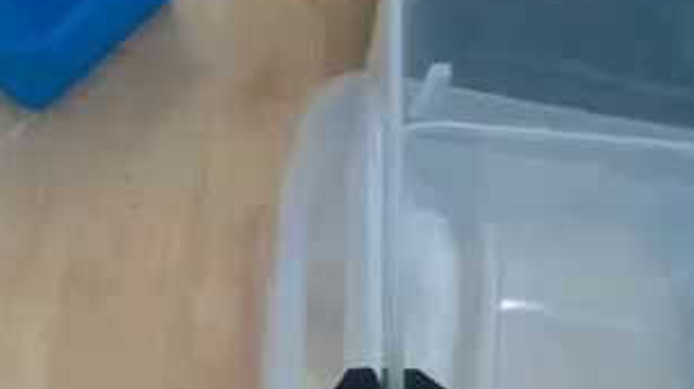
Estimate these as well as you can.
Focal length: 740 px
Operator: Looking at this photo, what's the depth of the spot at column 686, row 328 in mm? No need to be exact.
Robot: 223
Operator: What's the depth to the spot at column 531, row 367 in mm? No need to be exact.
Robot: 213
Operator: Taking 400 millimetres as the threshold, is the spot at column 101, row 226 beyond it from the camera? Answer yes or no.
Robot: no
